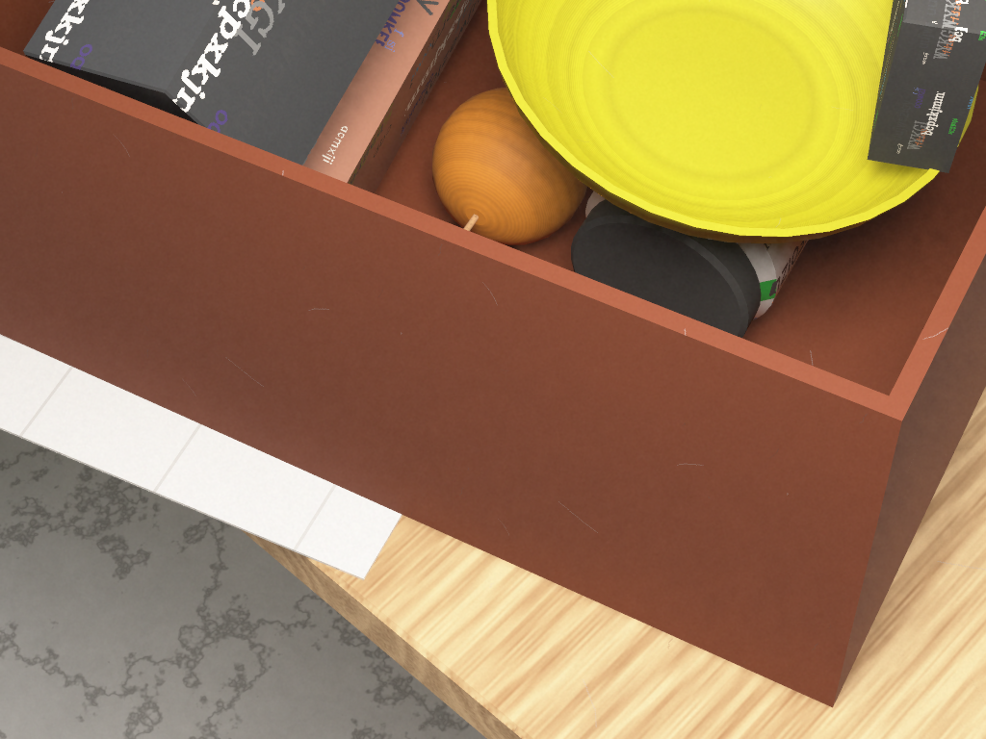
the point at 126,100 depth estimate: 23.2 inches
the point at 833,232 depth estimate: 24.9 inches
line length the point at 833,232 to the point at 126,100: 9.0 inches
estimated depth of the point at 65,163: 24.7 inches
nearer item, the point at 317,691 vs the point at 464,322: the point at 464,322
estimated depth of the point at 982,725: 25.4 inches
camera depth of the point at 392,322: 23.7 inches
